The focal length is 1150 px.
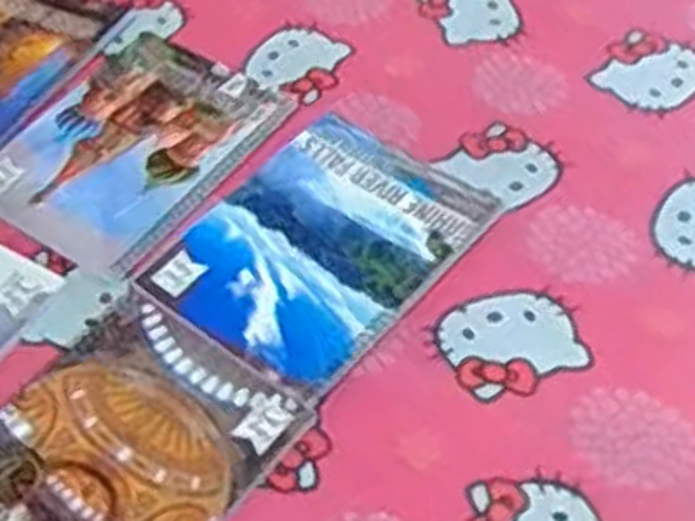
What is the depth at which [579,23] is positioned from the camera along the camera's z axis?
878 mm

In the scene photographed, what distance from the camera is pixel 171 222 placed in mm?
752

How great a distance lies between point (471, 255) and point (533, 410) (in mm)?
114

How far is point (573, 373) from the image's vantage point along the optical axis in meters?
0.680

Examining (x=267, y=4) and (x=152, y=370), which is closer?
(x=152, y=370)

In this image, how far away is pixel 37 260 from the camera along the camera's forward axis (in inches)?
29.09

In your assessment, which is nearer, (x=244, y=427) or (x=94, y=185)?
(x=244, y=427)

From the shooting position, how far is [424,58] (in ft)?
2.827

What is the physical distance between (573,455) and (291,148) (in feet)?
0.934

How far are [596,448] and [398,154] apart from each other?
24.6 centimetres

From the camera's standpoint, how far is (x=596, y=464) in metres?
0.644

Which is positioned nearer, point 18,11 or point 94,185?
point 94,185

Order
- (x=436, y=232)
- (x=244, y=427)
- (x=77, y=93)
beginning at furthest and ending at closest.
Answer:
(x=77, y=93), (x=436, y=232), (x=244, y=427)

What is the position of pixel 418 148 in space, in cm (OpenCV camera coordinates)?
(4.9, -7.7, 79.7)

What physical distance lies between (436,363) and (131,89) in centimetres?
31.6

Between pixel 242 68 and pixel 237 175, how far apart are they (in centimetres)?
10.6

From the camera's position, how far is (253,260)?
2.401ft

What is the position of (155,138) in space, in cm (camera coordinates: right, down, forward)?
(-13.5, -8.6, 79.7)

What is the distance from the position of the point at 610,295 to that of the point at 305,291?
18.6 cm

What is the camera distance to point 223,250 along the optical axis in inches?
28.96

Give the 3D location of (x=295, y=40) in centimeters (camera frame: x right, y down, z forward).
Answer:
(-4.0, -16.7, 86.7)

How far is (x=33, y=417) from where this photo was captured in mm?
655

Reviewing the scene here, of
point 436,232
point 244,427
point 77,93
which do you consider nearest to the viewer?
point 244,427
